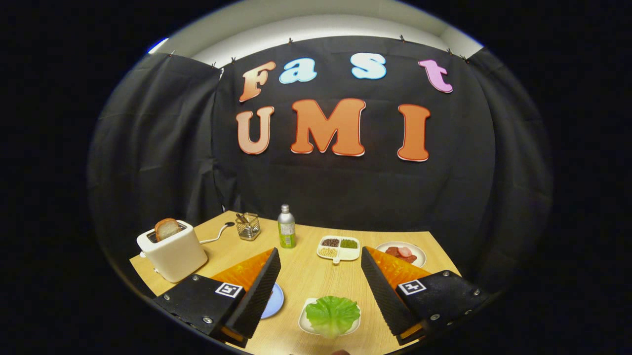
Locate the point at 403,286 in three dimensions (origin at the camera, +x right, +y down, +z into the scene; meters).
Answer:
(0.048, 0.068, 0.066)

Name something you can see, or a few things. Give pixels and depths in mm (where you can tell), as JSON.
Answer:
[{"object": "cream toaster", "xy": [173, 251]}, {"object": "small white tray", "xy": [304, 323]}, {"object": "wire basket", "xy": [248, 227]}, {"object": "blue plate", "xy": [274, 302]}, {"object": "green-labelled bottle", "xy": [286, 227], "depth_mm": 552}, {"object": "wooden table", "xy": [303, 271], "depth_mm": 445}]

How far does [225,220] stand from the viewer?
2.512 feet

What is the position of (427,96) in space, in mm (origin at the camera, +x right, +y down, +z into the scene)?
(550, -516, 571)

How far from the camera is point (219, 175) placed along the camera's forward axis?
1.065m

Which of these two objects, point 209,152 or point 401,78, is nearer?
point 401,78

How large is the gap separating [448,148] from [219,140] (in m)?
1.460

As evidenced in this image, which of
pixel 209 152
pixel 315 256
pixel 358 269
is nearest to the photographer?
pixel 358 269

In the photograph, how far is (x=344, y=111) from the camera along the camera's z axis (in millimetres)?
701

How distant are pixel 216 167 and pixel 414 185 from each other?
51.62 inches

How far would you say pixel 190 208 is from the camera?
891 millimetres

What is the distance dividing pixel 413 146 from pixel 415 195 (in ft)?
0.888

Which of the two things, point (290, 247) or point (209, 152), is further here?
point (209, 152)

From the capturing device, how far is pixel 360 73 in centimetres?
63.9

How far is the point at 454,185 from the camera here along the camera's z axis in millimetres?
620

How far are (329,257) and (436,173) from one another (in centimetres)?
65.3

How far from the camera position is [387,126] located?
669mm

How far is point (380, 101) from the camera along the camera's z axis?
64.9cm
